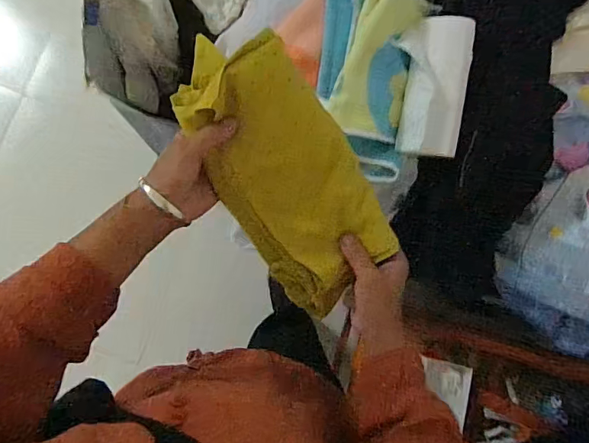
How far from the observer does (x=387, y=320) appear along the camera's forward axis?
1.480 feet

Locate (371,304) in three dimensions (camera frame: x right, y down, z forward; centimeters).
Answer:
(8.0, 8.6, 45.3)

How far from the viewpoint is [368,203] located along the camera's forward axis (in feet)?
1.493

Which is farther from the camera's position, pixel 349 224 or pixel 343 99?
pixel 343 99

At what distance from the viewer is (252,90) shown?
0.392 metres

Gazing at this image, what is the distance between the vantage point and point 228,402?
0.358 m

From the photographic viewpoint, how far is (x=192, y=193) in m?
0.402

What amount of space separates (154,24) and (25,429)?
0.841 meters

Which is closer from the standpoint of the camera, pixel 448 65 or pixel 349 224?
pixel 349 224

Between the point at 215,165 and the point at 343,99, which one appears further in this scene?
the point at 343,99

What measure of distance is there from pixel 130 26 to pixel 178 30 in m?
0.100

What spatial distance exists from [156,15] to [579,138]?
82.3 centimetres

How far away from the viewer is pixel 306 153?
0.432 meters

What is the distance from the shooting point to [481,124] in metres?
0.747

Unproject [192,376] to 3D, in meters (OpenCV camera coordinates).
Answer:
(-0.099, 0.151, 0.426)

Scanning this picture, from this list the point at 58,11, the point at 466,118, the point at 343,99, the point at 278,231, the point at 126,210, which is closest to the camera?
the point at 126,210

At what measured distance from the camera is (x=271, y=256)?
1.499 ft

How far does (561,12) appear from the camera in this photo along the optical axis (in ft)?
2.049

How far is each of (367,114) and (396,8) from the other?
133mm

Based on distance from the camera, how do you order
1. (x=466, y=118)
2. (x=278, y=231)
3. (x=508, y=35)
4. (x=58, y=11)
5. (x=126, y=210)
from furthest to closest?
(x=58, y=11), (x=466, y=118), (x=508, y=35), (x=278, y=231), (x=126, y=210)

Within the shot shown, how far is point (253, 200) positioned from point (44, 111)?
1453mm

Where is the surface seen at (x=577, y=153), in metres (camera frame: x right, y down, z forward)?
(0.409, -0.097, 0.632)

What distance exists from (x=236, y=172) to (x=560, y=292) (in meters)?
0.488
